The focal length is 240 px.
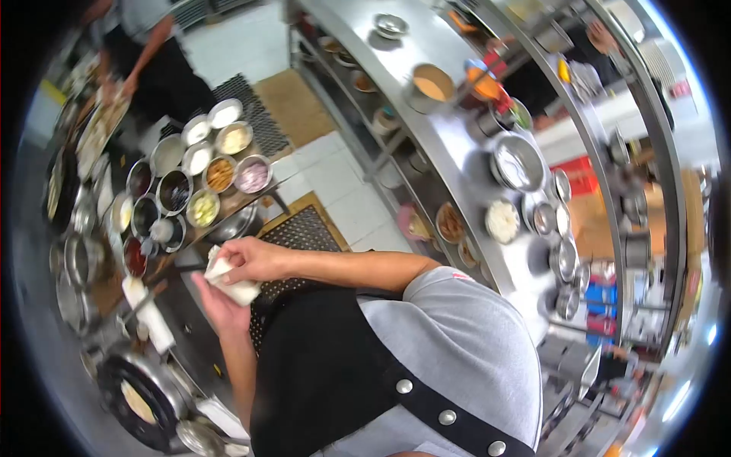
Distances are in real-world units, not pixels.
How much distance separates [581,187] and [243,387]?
302.8 centimetres

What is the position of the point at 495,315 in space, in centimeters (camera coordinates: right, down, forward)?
(12.9, 8.7, 20.5)

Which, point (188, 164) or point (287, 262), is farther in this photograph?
point (188, 164)

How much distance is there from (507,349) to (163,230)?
31.46 inches

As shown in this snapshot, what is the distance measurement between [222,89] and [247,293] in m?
1.92

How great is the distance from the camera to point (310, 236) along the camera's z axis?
5.000 ft

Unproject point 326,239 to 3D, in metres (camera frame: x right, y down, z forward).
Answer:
(-0.282, 0.057, 1.525)

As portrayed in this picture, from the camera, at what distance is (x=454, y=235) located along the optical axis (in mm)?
1135

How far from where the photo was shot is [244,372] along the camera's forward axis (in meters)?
0.36

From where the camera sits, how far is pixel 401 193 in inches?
57.74

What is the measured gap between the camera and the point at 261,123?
145.7 centimetres

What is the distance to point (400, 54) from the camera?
775 millimetres

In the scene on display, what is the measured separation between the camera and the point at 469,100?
852 mm

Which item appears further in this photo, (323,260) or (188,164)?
(188,164)

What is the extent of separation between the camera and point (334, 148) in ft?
5.05

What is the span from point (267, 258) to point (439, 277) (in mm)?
267

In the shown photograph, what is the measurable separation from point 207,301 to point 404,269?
1.189 feet

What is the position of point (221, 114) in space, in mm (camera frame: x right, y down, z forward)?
(-557, -434, 673)

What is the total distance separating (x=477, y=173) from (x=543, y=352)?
206.5cm

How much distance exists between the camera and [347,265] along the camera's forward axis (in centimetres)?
39.1
